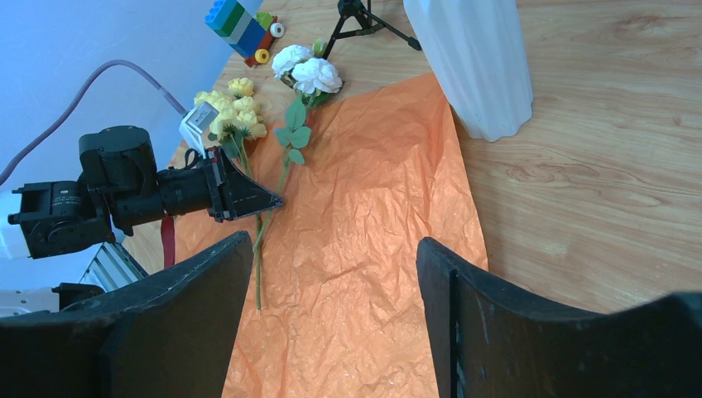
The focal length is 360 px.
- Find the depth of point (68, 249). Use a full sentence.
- Point (68, 249) lies at roughly 38.4 centimetres from the camera.
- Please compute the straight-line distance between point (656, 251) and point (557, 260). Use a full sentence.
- A string stretched from point (656, 251) to point (557, 260) would measure 7.2 centimetres.
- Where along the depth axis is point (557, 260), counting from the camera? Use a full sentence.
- From the viewpoint of this photo, point (557, 260) is 32.7 centimetres away.
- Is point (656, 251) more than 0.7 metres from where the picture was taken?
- No
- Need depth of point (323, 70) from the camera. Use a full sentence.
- Point (323, 70) appears at a camera distance of 54.8 centimetres.
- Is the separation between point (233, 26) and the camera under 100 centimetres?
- Yes
